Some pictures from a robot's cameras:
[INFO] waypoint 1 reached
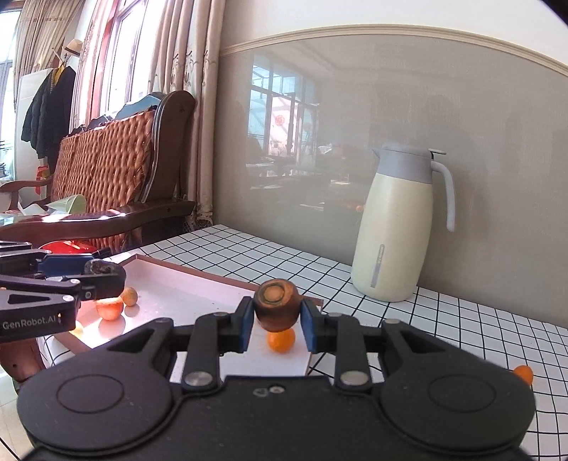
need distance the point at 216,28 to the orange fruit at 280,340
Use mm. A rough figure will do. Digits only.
848
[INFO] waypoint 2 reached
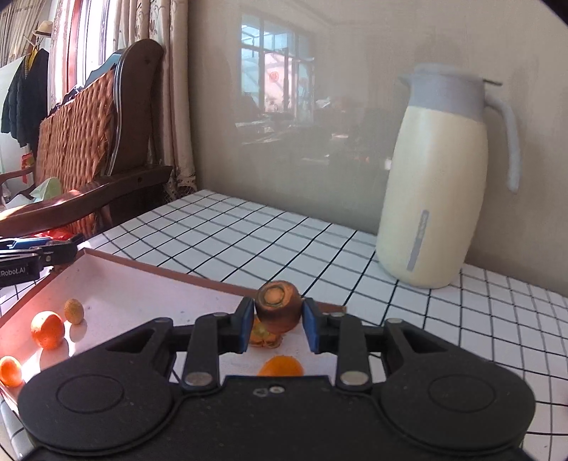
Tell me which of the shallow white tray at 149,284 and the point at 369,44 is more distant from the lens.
point at 369,44
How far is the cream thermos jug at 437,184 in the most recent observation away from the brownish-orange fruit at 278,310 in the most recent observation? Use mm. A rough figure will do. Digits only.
226
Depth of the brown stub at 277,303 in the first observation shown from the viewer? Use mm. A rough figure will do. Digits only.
137
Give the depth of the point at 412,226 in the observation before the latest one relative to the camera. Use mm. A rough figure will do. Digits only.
392
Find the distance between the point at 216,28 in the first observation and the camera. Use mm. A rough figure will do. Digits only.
601
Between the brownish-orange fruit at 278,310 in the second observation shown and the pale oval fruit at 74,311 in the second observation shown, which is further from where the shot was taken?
pale oval fruit
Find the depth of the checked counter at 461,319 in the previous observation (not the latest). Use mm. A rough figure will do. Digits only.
379
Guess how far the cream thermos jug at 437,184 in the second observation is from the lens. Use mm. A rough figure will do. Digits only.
246
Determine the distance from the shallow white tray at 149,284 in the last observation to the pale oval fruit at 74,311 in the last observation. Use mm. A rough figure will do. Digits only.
97
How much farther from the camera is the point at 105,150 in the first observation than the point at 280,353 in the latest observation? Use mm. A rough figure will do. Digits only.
621
